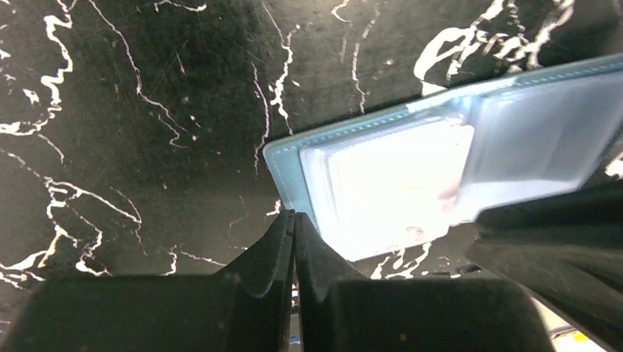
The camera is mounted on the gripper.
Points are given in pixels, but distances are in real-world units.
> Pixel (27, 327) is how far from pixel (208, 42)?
8.6 centimeters
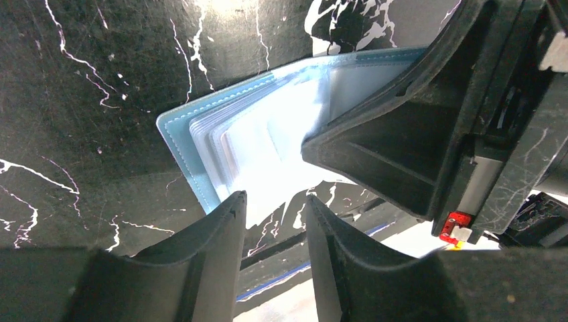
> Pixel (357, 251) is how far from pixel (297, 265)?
29.3 centimeters
